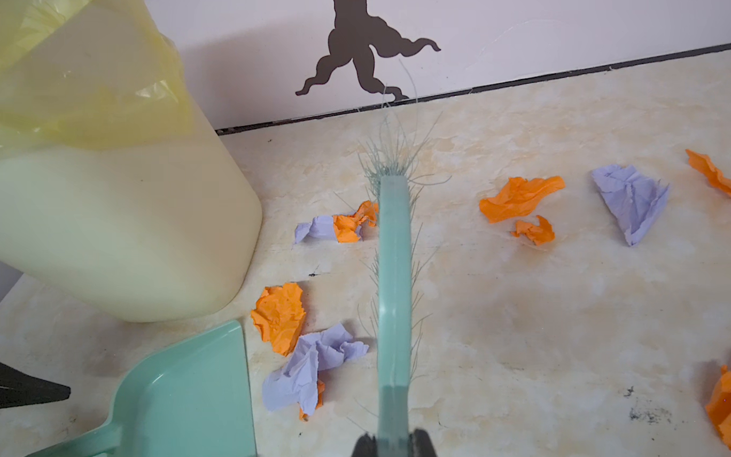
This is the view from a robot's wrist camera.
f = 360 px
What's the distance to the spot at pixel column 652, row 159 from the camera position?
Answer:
14.1 in
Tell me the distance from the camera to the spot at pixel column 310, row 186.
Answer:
20.4 in
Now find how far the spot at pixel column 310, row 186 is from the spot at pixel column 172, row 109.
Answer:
8.1 in
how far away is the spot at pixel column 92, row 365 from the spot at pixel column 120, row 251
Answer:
8.0 in
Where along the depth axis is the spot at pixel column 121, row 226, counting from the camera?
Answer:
12.8 in
